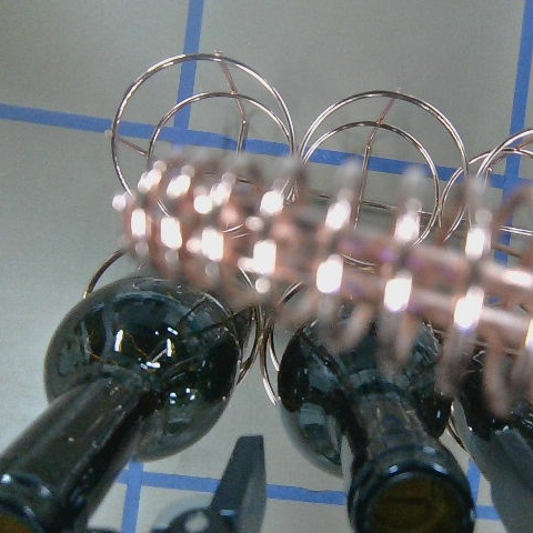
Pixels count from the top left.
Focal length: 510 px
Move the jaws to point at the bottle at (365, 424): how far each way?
left 0.2 inches; up 0.6 inches
